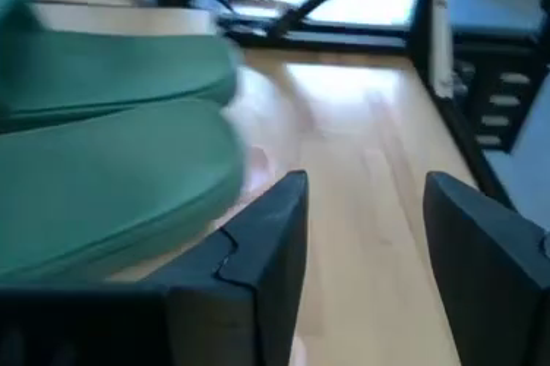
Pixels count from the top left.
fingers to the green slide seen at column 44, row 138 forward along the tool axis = 12.8 centimeters
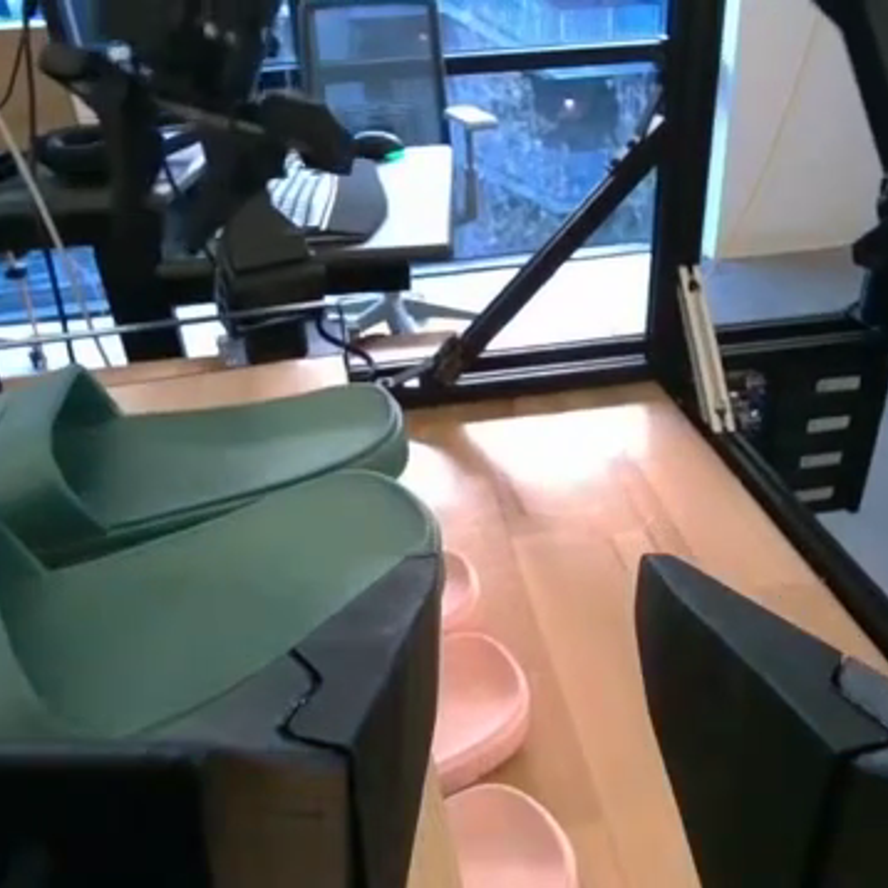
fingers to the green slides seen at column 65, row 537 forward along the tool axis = 17.1 centimeters
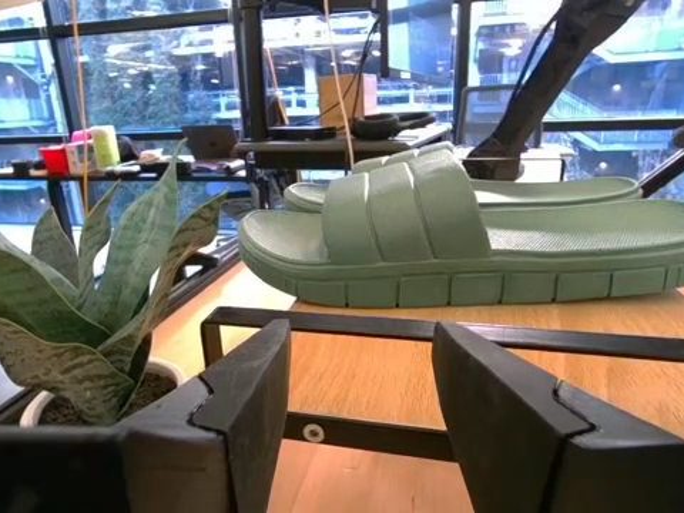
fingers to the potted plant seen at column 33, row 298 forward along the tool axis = 10.3 centimeters
